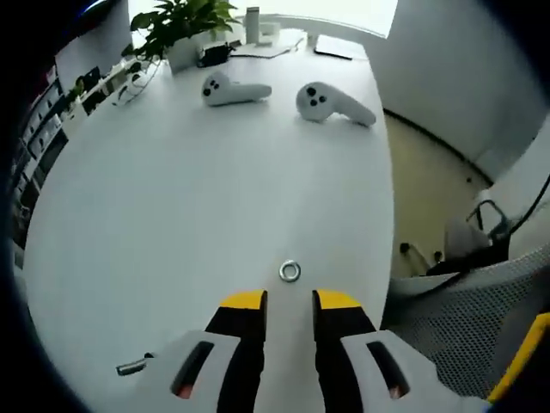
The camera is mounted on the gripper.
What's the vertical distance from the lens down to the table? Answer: Approx. 16.6 cm
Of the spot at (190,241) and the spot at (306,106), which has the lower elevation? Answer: The spot at (190,241)
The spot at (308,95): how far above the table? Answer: Approx. 3.6 cm
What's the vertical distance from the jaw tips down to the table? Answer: Approx. 3.2 cm
